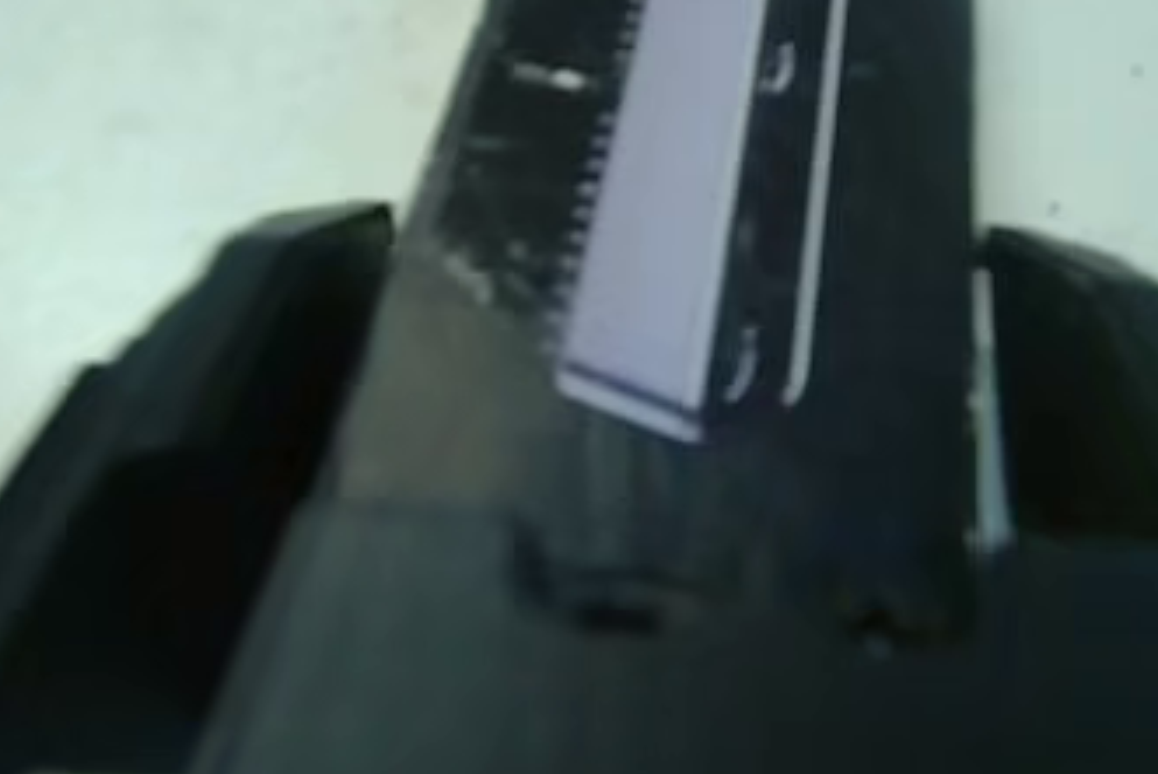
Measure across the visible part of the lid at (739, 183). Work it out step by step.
Real size ≈ 5.4 cm
Edges: (455, 105), (971, 248)
Apparent size = sqrt((971 - 455)^2 + (248 - 105)^2) = 535 px
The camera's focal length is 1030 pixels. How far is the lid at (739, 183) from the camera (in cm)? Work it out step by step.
Distance from the camera = focal length * real size / apparent size = 1030 * 5.4 / 535 = 10.4 cm
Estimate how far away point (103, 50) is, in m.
0.127
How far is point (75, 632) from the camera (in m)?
0.066
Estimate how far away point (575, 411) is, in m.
0.087
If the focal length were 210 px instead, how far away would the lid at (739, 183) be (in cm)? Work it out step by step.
Distance from the camera = focal length * real size / apparent size = 210 * 5.4 / 535 = 2.1 cm
